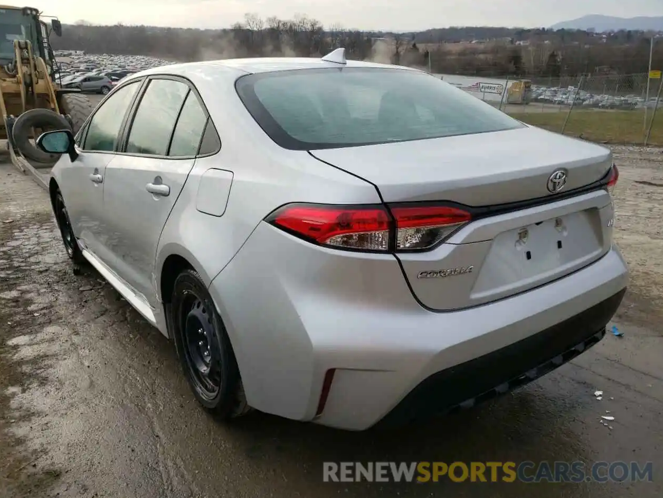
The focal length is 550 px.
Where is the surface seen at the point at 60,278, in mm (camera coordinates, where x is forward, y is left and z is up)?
(4666, 2290, -248)

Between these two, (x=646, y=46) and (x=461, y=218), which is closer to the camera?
(x=461, y=218)

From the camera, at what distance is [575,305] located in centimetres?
217

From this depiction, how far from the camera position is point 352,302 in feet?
6.00

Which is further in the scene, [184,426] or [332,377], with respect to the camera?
[184,426]

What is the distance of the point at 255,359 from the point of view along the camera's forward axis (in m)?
2.09

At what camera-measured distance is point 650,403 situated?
2817 millimetres

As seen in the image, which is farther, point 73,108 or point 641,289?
point 73,108

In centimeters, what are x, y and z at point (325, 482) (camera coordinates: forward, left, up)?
(232, 2, -98)

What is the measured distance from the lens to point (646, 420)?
2677mm

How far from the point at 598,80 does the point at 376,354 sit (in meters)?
21.2

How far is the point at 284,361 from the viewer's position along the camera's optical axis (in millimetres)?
1960

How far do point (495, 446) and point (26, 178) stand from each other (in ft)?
31.4

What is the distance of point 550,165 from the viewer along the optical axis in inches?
81.5

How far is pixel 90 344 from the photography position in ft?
11.4

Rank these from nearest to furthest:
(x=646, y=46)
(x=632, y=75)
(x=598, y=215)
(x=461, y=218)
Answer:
(x=461, y=218), (x=598, y=215), (x=632, y=75), (x=646, y=46)

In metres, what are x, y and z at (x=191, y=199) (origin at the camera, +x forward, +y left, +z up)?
(2.40, 0.61, 0.22)

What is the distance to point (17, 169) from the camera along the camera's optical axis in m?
10.6

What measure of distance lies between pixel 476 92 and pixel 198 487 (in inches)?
871

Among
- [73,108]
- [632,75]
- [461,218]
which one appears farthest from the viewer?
[632,75]

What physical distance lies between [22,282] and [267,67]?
3105mm

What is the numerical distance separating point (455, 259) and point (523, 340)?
45 cm

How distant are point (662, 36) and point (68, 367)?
43.7 metres
